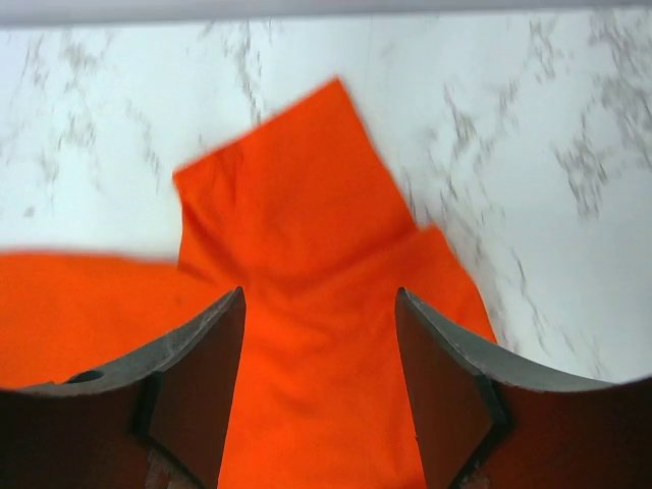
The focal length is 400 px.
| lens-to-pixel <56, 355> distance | 0.335 m. |
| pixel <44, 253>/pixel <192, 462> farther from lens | Pixel <44, 253>. |
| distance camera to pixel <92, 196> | 0.340 m. |
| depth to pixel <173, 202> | 0.322 m. |
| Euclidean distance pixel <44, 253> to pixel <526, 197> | 0.390 m. |
